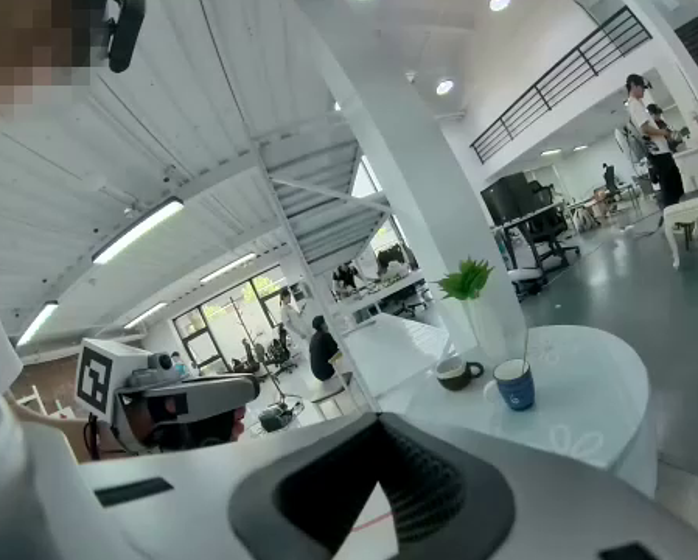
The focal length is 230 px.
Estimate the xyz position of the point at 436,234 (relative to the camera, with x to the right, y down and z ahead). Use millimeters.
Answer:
(293, -159, 758)

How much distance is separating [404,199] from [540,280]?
217.4 cm

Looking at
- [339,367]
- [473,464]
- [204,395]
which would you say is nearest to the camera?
[473,464]

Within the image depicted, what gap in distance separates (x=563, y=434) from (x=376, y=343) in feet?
5.170

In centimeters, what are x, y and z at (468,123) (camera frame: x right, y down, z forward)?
(331.9, -460.3, 562.1)

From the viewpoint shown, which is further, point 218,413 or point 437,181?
point 437,181

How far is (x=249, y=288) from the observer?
4664 mm

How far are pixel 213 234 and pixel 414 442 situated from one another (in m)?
4.014

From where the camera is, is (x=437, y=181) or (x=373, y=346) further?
(x=373, y=346)

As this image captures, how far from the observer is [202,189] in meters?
2.265

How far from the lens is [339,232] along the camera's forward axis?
55.92 inches

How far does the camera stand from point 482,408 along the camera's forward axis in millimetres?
443

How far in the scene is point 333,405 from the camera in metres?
2.040

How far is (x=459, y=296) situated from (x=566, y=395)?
1.126ft

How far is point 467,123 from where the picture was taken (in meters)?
5.668

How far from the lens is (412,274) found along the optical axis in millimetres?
1061

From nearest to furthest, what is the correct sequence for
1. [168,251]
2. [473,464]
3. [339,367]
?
[473,464], [339,367], [168,251]

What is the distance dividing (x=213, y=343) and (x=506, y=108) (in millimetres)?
8558

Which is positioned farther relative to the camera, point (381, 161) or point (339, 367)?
point (339, 367)

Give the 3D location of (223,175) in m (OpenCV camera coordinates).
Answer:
(-1.347, -1.113, 2.291)

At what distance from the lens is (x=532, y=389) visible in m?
0.358

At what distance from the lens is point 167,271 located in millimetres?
3645

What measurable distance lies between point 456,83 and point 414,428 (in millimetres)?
7155
